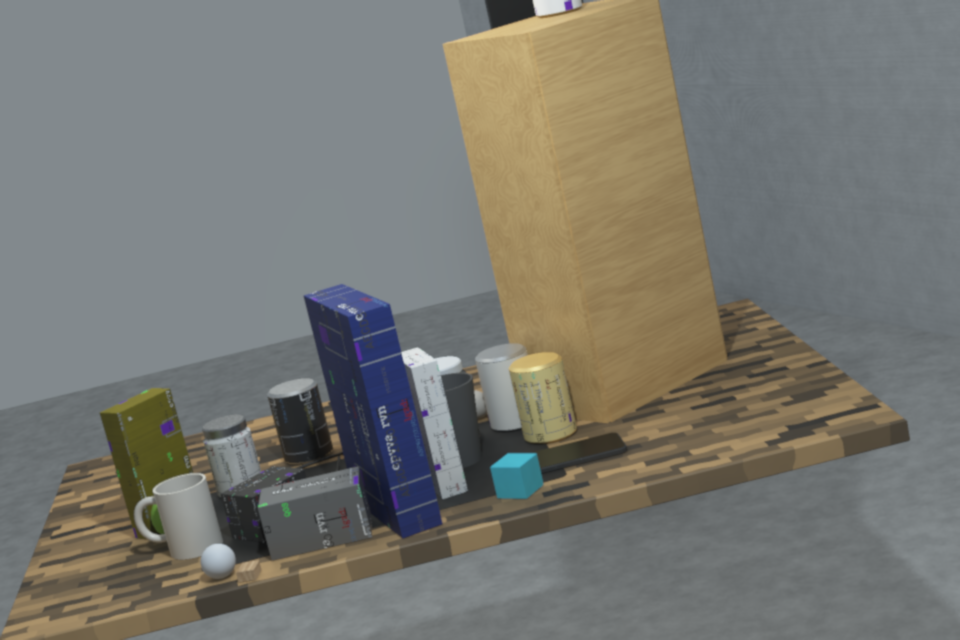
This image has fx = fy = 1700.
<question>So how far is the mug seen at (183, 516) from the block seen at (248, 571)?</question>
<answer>The direct distance between the mug seen at (183, 516) and the block seen at (248, 571) works out to 0.16 m.</answer>
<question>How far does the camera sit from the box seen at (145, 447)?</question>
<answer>Along the camera's viewing axis, the box seen at (145, 447) is 2.27 m out.</answer>
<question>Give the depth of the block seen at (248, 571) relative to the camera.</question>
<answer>Seen from the camera, the block seen at (248, 571) lies at a depth of 2.05 m.</answer>
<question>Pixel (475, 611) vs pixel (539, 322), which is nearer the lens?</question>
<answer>Of pixel (539, 322) and pixel (475, 611), the one nearer the lens is pixel (539, 322).</answer>
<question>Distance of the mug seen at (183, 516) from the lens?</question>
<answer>The mug seen at (183, 516) lies at roughly 2.16 m from the camera.</answer>
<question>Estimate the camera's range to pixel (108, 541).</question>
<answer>The distance between the lens and pixel (108, 541) is 2.32 m.</answer>
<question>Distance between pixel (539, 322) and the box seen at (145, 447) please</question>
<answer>As the crow flies, pixel (539, 322) to the box seen at (145, 447) is 0.57 m.</answer>
